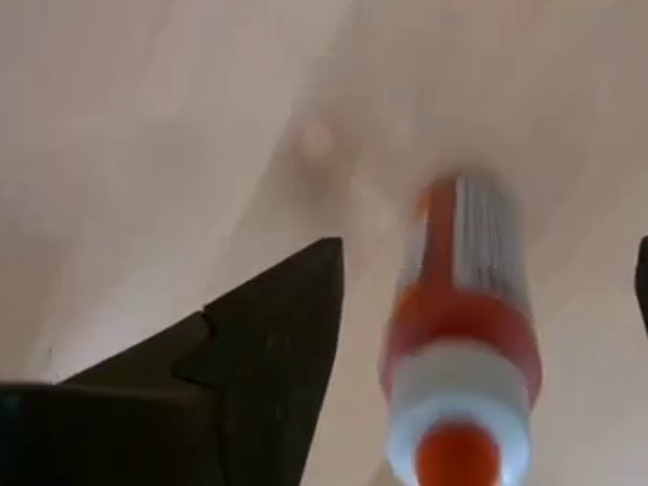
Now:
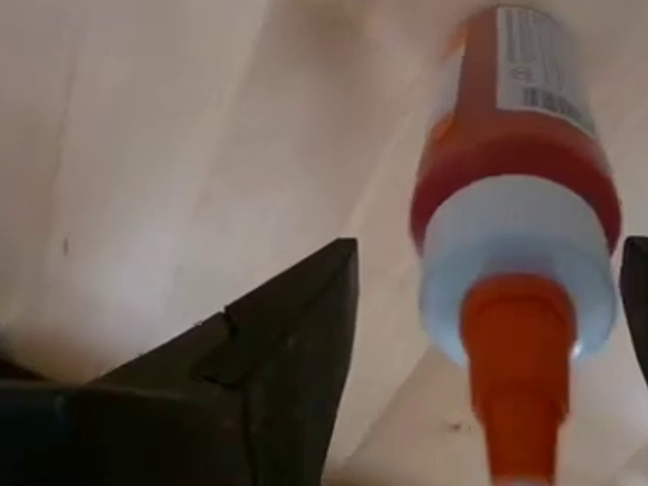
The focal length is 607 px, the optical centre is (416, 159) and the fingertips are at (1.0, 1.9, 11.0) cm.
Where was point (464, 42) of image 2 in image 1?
[428, 208]
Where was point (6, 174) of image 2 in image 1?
[5, 280]
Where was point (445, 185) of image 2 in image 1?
[409, 347]
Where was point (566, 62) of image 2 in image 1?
[507, 234]
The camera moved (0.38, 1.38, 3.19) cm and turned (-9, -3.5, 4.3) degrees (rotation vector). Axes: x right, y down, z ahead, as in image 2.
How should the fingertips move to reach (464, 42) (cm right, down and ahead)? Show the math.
Same point in image 1: (428, 208)
Lens distortion: small
Without the rotation = (428, 208) rotated by (9, 3.5, -4.3) degrees = (465, 110)
Disparity in y = 110 − 42 = 68 px
Pixels from centre = 110 − 159 = -49 px
Depth = (focal length × move down − pixels from centre × move ahead) ÷ disparity = (607 × 1.38 − (-49) × 3.19) ÷ 68 = (837.66 − (-156.31)) ÷ 68 = 993.97 ÷ 68 = 14.6 cm
Right of the camera = (x − centre x) × depth ÷ focal length = (464 − 416) × 14.6 ÷ 607 = 1.2 cm
Down from the camera = (y − centre y) × depth ÷ focal length = (42 − 159) × 14.6 ÷ 607 = -2.8 cm
From the fingertips = (right, down, depth) − fingertips = (1.2, -2.8, 14.6) − (1.0, 1.9, 11.0) = (0.2, -4.7, 3.6) cm
Between the fingers? no
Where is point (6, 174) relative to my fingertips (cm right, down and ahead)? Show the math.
Same point in image 1: (5, 280)
Lens distortion: small
Without the rotation = (5, 280) rotated by (9, 3.5, -4.3) degrees = (71, 208)
Disparity in x = 71 − 6 = 65 px
Pixels from centre = 71 − 416 = -345 px
Depth = (focal length × move right − pixels from centre × move ahead) ÷ disparity = (607 × 0.38 − (-345) × 3.19) ÷ 65 = (230.66 − (-1100.55)) ÷ 65 = 1331.21 ÷ 65 = 20.5 cm
Right of the camera ≈ -14.0 cm
Down from the camera ≈ 0.5 cm
From the fingertips = (right, down, depth) − fingertips = (-14.0, 0.5, 20.5) − (1.0, 1.9, 11.0) = (-15.0, -1.4, 9.5) cm
Between the fingers? no
